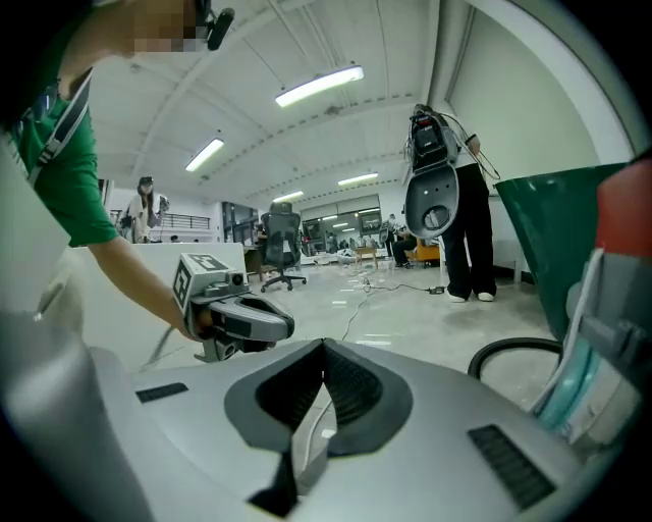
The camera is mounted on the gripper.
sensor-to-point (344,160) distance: 3.7m.
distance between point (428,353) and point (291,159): 4.4m.
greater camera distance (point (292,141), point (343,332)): Point (292,141).
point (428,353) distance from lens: 0.4m.
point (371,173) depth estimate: 4.0m.
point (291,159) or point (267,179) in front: Point (291,159).
